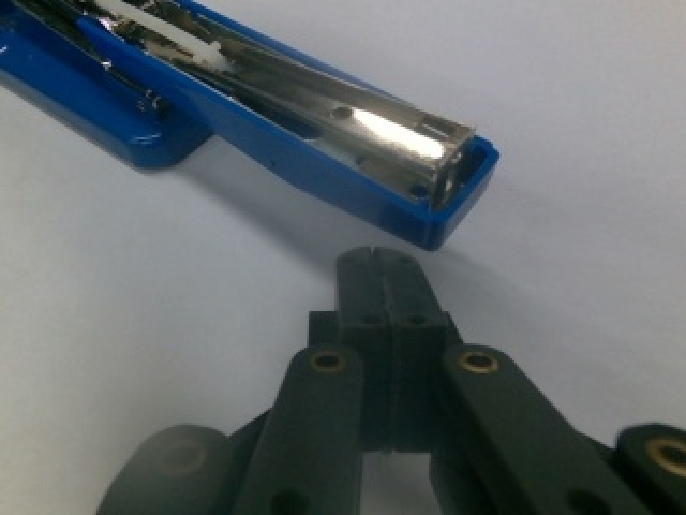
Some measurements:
i need the depth for the blue staple channel seen at (x=393, y=162)
Use a full sentence.
Answer:
The blue staple channel seen at (x=393, y=162) sits 91 millimetres from the camera.
Hey, which is nearer the camera, point (x=408, y=86) or point (x=395, y=466)? Use a full sentence.
Answer:
Between point (x=408, y=86) and point (x=395, y=466), the one closer to the camera is point (x=395, y=466).
Tell me how far into the scene point (x=84, y=159) sits, measured from the camera. Use a full sentence.
Answer:
From where the picture was taken, point (x=84, y=159) is about 139 millimetres away.
Please compute the straight-line distance between point (x=84, y=159) and the blue staple channel seen at (x=393, y=162). Use a full sentence.
Answer:
Point (x=84, y=159) and the blue staple channel seen at (x=393, y=162) sit about 102 millimetres from each other.
What is the distance between the camera and point (x=627, y=59)? Use a full sentence.
Answer:
From where the picture was taken, point (x=627, y=59) is about 163 millimetres away.
How far back from the lens is point (x=65, y=372)? Use a full sentence.
Answer:
The z-distance from the camera to point (x=65, y=372) is 107 millimetres.
how about point (x=56, y=230), is it farther than 50 millimetres from the camera
Reply YES or NO.
Answer:
YES
